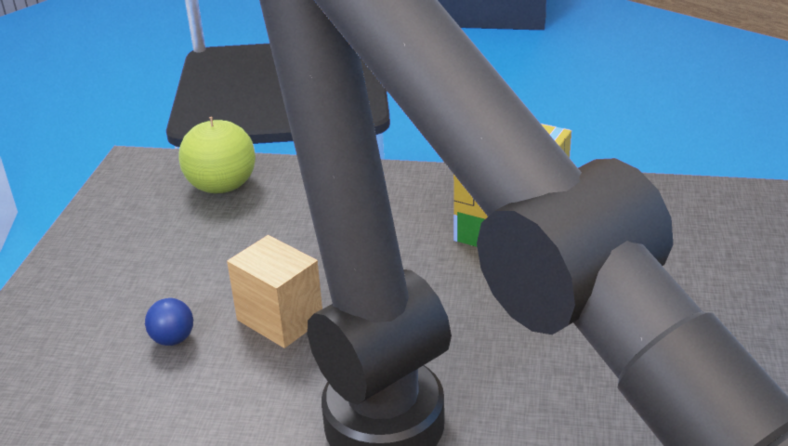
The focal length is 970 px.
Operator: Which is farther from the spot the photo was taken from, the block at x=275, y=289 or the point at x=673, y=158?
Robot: the point at x=673, y=158
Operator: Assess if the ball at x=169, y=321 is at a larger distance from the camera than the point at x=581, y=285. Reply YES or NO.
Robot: YES
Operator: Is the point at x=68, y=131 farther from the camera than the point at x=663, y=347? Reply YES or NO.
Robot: YES
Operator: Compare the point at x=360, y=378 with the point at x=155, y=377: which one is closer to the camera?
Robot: the point at x=360, y=378
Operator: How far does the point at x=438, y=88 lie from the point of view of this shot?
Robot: 0.501 m
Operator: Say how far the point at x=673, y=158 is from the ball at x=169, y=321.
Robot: 2.055 m
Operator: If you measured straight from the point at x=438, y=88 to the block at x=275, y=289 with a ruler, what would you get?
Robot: 0.319 m
